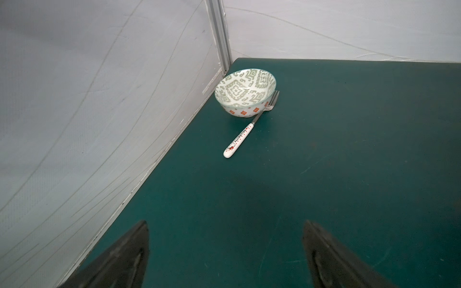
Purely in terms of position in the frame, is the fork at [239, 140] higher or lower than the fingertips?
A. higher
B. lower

A

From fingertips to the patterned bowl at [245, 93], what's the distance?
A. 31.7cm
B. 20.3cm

A

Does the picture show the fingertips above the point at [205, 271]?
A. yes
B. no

A

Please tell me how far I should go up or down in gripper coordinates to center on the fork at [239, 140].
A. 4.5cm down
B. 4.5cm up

A

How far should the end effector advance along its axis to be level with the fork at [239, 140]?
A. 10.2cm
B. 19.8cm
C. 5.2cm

B

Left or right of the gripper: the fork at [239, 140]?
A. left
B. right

B

